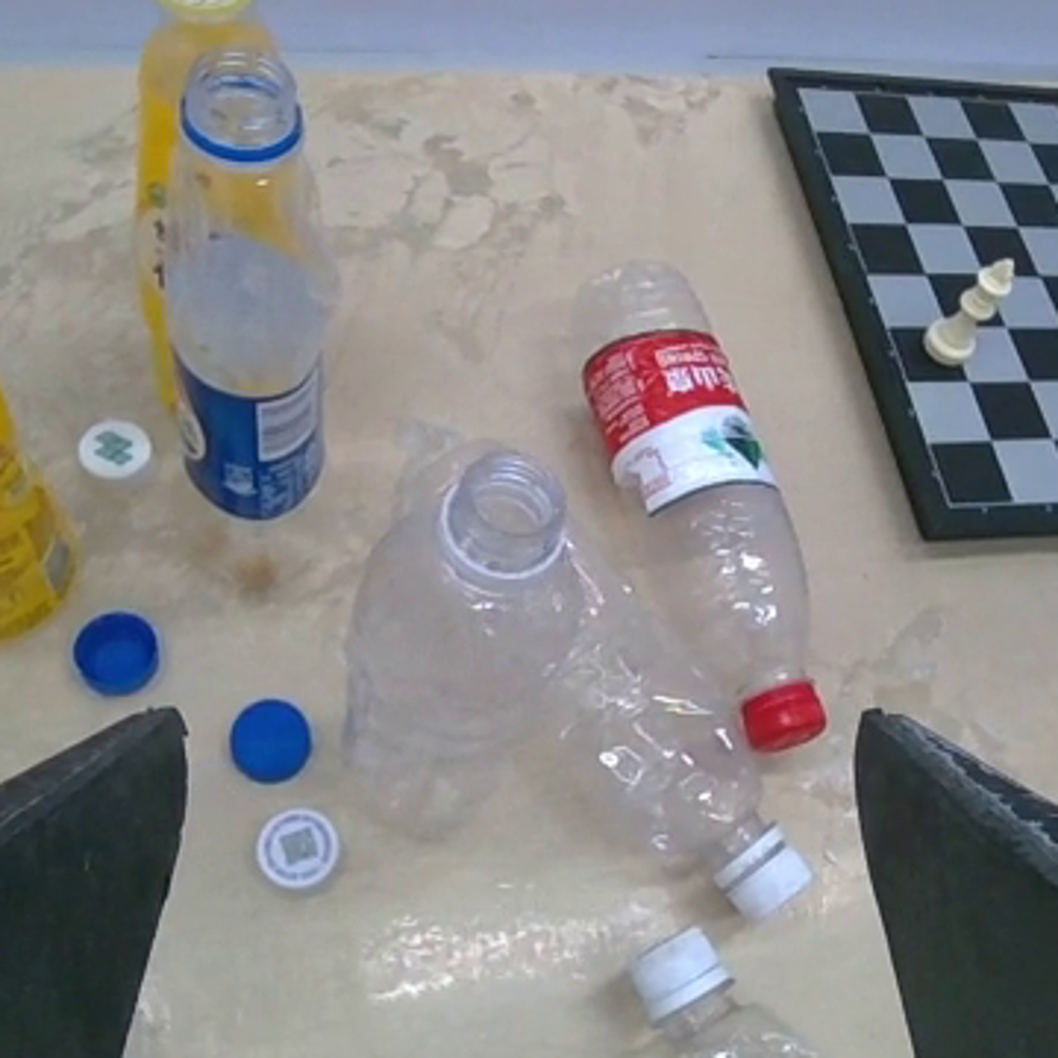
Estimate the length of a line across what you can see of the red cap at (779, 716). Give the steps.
Real size ≈ 3.2 cm
Opposite edges: (743, 729), (821, 703)
Apparent size = √((821 − 743)² + (729 − 703)²) = 82 px
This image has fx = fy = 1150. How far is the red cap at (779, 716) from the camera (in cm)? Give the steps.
Distance from the camera = focal length × real size ÷ apparent size = 1150 × 3.2 ÷ 82 = 44.9 cm
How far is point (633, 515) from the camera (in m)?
0.487
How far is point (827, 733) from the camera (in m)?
0.491
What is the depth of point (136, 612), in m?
0.453
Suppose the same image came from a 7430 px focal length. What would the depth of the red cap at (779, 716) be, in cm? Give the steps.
Distance from the camera = focal length × real size ÷ apparent size = 7430 × 3.2 ÷ 82 = 290.0 cm
